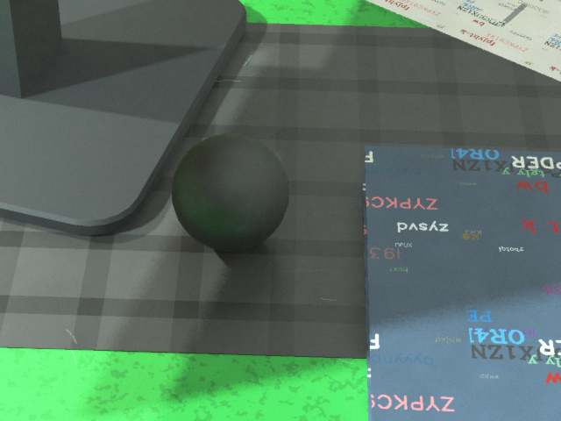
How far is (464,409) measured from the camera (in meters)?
0.594

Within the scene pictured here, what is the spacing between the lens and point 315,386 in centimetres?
62.9

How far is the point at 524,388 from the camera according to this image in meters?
0.604

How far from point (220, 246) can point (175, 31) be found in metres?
0.190

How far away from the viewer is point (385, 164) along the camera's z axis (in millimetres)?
714

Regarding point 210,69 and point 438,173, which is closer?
point 438,173

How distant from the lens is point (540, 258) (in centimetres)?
66.4

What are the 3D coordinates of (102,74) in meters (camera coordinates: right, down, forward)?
(-0.099, -0.075, 0.781)

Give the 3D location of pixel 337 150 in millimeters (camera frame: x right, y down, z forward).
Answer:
(30, -32, 752)

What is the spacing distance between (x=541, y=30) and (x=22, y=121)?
1.023 ft

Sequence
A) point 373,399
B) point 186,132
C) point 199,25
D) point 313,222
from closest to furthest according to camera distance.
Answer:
point 373,399 → point 313,222 → point 186,132 → point 199,25

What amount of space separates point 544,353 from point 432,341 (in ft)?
0.161

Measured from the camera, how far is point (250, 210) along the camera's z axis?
0.656m

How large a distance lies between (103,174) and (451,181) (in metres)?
0.176

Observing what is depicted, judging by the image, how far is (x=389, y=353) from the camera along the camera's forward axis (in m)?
0.617

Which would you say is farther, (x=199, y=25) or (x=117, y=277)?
(x=199, y=25)

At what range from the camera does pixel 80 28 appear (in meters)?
0.814

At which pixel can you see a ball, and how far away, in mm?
(230, 192), 653 mm
